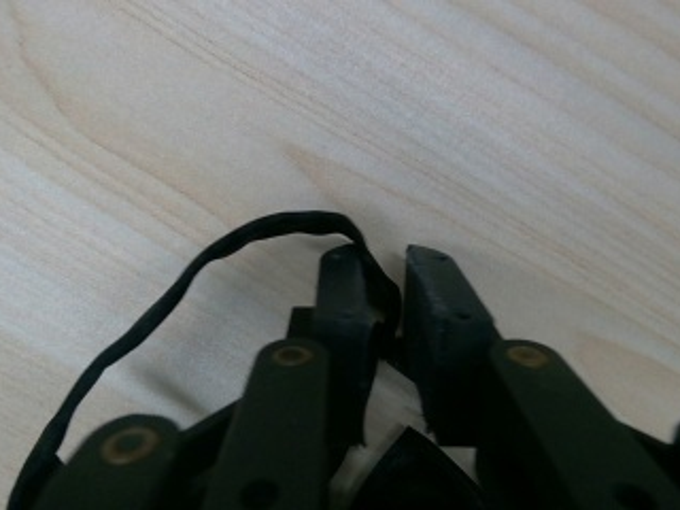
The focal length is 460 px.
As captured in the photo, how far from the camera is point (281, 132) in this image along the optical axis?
110 mm

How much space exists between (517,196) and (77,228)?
0.350 ft

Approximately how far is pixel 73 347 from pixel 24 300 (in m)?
0.016

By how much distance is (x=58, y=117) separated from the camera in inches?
4.17

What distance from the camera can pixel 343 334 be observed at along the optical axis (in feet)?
0.239

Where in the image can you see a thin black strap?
(158, 309)

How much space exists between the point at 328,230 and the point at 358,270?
0.092 feet

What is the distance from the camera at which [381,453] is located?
11.1 cm

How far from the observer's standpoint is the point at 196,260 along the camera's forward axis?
0.110 m

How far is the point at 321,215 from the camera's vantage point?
112 millimetres

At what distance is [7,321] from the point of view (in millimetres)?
108

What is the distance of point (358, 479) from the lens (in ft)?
0.334

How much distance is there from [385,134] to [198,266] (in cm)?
5.5

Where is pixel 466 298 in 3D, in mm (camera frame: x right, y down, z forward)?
(21, 7, 77)

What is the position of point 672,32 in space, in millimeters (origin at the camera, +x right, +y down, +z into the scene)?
(85, -57, 117)
